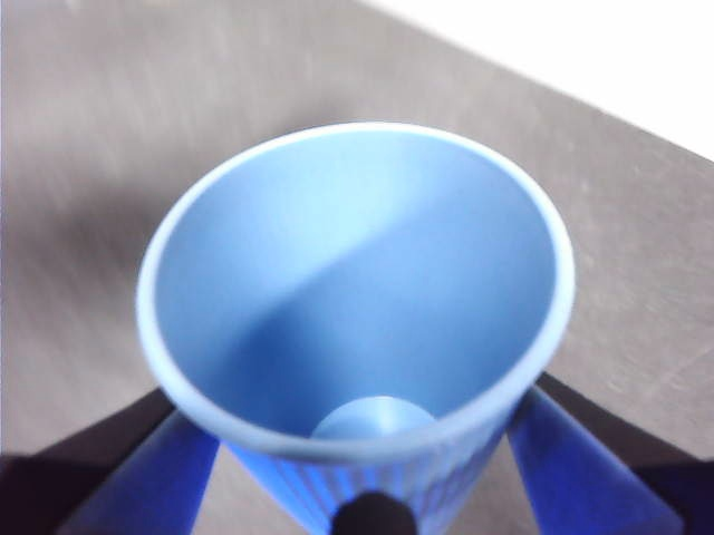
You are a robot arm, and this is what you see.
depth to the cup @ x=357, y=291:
14.3 cm
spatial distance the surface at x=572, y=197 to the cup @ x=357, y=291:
48.7 cm
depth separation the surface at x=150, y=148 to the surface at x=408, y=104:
15.7 cm
